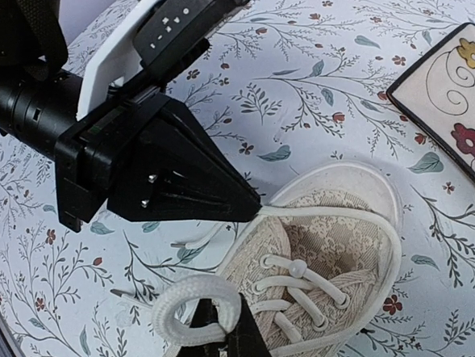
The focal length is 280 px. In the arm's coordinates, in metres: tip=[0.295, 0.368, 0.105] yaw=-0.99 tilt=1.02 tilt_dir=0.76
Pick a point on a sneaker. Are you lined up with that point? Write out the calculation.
Sneaker: pixel (314, 301)
Spot straight below the gripper: (223, 304)
Offset right in the picture: about 0.034 m
Offset up in the picture: about -0.002 m
Picture right, in the arm's axes = (cos(yaw), sin(yaw)) = (cos(-0.99), sin(-0.99)) = (0.549, -0.836)
Picture up, in the arm's axes = (-sin(yaw), cos(yaw)) = (0.836, 0.549)
Move = offset right * picture right + offset up * picture up = 0.034 * (0.549, -0.836) + (-0.002) * (0.836, 0.549) = (0.017, -0.030) m
Target = tip + move = (0.295, 0.368) + (0.017, -0.030) = (0.312, 0.338) m
Length of the move = sqrt(0.017^2 + (-0.030)^2) = 0.034 m
Lined up (within 0.02 m)? 0.034 >= 0.02, so no
